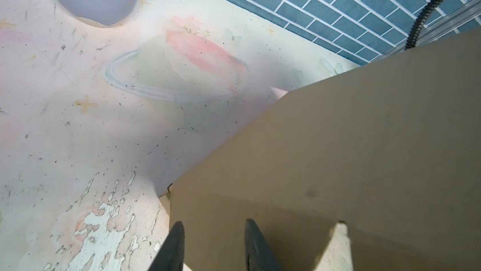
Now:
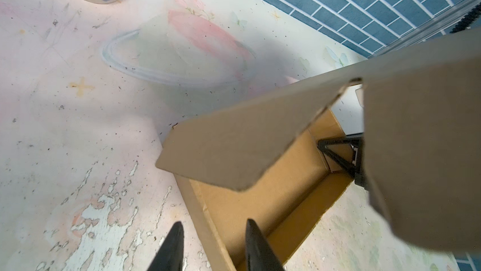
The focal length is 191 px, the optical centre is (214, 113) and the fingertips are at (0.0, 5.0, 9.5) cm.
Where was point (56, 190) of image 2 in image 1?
[61, 199]
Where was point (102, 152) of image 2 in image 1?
[103, 164]
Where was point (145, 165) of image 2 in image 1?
[142, 175]
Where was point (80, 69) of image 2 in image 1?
[85, 88]
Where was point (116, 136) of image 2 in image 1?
[116, 149]
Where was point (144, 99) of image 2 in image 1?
[142, 114]
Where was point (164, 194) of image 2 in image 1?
[159, 202]
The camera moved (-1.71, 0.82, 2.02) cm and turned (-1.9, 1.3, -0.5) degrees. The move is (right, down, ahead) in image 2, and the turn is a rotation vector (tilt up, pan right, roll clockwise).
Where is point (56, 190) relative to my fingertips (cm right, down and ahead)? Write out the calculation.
Match in image 1: (61, 199)
Lens distortion: small
Corrected for the turn = (61, 199) rotated by (1.9, -1.3, 0.5) degrees = (55, 192)
Parallax in y = 192 - 190 = 2 px, too small to triangulate
Depth by eye: about 17.5 cm
Right of the camera: about -14.5 cm
Down from the camera: about 6.5 cm
From the fingertips = (right, down, depth) - fingertips = (-14.5, 6.5, 17.5) - (0.0, 5.0, 9.5) = (-14.5, 1.5, 8.0) cm
Is that point where the fingertips would close? no
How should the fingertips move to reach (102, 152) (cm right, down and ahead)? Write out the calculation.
Match in image 1: (103, 164)
Lens distortion: small
Corrected for the turn = (103, 164) rotated by (1.9, -1.3, 0.5) degrees = (98, 157)
Parallax in y = 157 - 152 = 5 px, too small to triangulate
Depth by eye: about 20.2 cm
Right of the camera: about -11.8 cm
Down from the camera: about 3.8 cm
From the fingertips = (right, down, depth) - fingertips = (-11.8, 3.8, 20.2) - (0.0, 5.0, 9.5) = (-11.8, -1.2, 10.7) cm
Is that point where the fingertips would close? no
